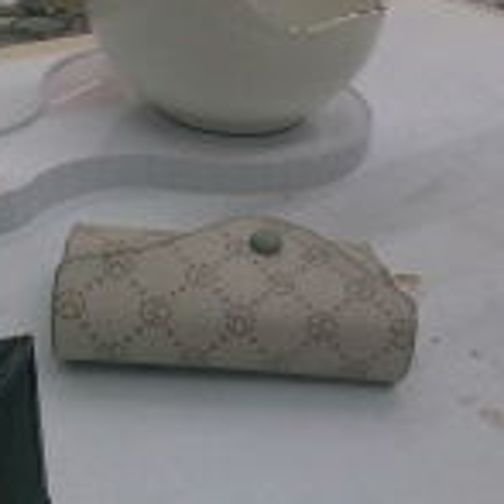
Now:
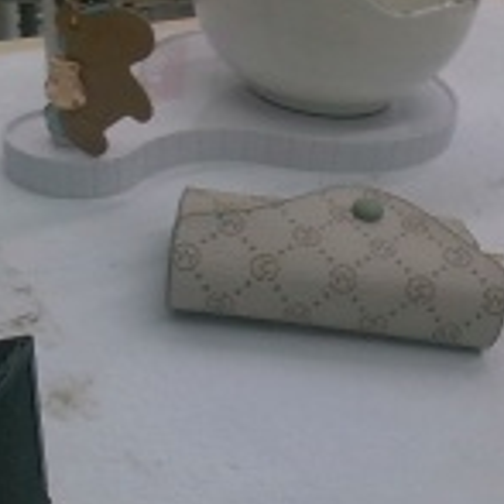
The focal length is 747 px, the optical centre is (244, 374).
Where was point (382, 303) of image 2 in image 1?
[283, 342]
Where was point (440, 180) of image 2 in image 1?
[355, 196]
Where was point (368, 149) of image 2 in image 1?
[278, 168]
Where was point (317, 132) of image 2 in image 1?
[224, 153]
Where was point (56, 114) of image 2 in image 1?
out of view
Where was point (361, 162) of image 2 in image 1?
[272, 183]
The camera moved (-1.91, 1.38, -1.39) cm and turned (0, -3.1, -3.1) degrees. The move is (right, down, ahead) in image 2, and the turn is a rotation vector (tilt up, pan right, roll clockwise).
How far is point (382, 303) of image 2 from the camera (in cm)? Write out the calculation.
In image 1: (283, 342)
Lens distortion: small
Corrected for the turn = (283, 342) rotated by (0, 3.1, 3.1) degrees = (325, 345)
Shift in x = 325 - 382 = -57 px
Pixels from centre = 325 - 244 = 81 px
Depth = (focal length · move right - pixels from centre · move ahead) / shift = (747 · (-1.91) - 81 · (-1.39)) / (-57) = (-1426.77 - (-112.59)) / (-57) = -1314.18 / (-57) = 23.1 cm
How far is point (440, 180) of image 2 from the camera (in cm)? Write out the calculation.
In image 1: (355, 196)
Lens distortion: small
Corrected for the turn = (355, 196) rotated by (0, 3.1, 3.1) degrees = (406, 202)
Shift in x = 406 - 440 = -34 px
Pixels from centre = 406 - 244 = 162 px
Depth = (focal length · move right - pixels from centre · move ahead) / shift = (747 · (-1.91) - 162 · (-1.39)) / (-34) = (-1426.77 - (-225.18)) / (-34) = -1201.59 / (-34) = 35.3 cm
